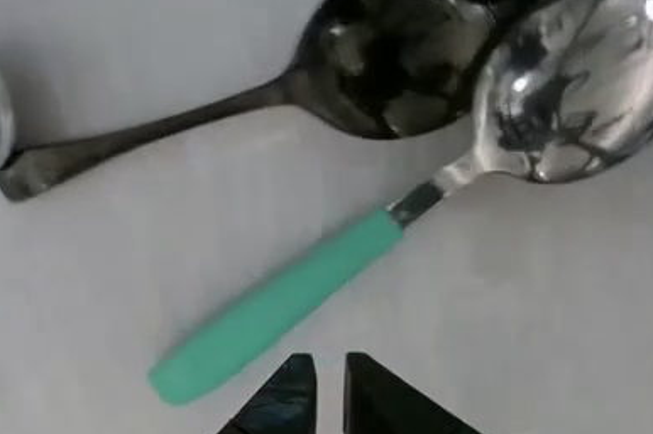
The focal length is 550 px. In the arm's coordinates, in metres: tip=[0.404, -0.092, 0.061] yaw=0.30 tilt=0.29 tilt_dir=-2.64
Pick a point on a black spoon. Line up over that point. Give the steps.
Black spoon: at (285, 83)
Going straight down, the gripper lands at: (365, 275)
Gap right in the image ≈ -0.021 m
Gap up in the image ≈ 0.055 m
Image right, in the arm's axes = (cos(yaw), sin(yaw)) = (cos(0.30), sin(0.30)) = (0.955, 0.296)
Image up, in the arm's axes = (-sin(yaw), cos(yaw)) = (-0.296, 0.955)
Move = gap right * image right + gap up * image up = -0.021 * (0.955, 0.296) + 0.055 * (-0.296, 0.955) = (-0.036, 0.046) m
New position = tip + move = (0.404, -0.092) + (-0.036, 0.046) = (0.368, -0.046) m
Distance to move = sqrt((-0.036)^2 + 0.046^2) = 0.058 m
Already lined up (within 0.02 m)? 0.058 >= 0.02, so no
